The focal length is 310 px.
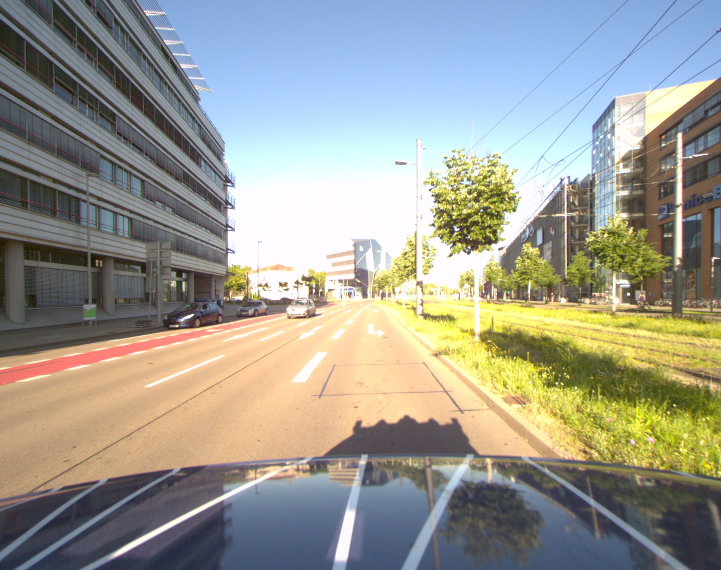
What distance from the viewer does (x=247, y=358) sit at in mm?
8837

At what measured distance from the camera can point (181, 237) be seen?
97.6ft

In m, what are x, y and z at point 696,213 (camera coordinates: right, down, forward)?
(37.26, -7.92, 34.43)

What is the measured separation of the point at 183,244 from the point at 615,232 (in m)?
34.3

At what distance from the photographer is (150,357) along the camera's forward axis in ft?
31.6

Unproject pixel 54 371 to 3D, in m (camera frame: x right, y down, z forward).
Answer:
(-7.86, 2.23, 8.06)

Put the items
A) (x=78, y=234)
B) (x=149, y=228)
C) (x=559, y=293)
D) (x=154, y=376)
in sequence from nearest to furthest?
(x=154, y=376) → (x=78, y=234) → (x=149, y=228) → (x=559, y=293)

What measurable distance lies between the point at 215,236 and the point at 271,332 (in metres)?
27.7

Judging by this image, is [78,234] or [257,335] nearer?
[257,335]

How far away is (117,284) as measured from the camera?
73.9 feet

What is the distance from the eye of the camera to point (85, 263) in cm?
1999

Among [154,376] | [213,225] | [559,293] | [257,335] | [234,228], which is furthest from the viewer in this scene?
[559,293]

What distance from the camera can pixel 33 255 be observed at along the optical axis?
16645 mm

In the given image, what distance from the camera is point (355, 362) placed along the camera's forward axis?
25.6ft

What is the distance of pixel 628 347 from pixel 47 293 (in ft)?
87.4

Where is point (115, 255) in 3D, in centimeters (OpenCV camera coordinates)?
(-1612, -188, 2088)

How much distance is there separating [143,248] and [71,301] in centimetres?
634

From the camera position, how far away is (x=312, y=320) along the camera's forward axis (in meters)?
21.6

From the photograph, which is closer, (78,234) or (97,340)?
(97,340)

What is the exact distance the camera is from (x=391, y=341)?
11.3 metres

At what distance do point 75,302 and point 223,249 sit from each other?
2322 centimetres

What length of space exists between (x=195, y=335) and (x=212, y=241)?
25.3 meters

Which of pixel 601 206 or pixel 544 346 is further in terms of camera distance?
pixel 601 206
